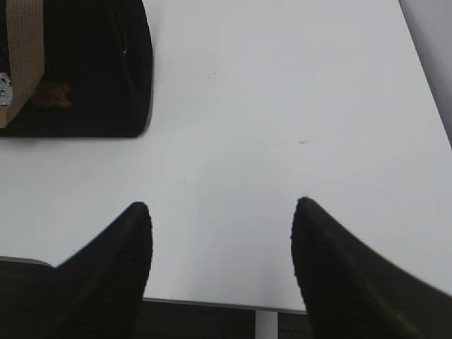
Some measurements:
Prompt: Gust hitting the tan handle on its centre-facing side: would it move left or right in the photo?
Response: left

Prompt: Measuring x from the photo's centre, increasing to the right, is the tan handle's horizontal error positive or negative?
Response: negative

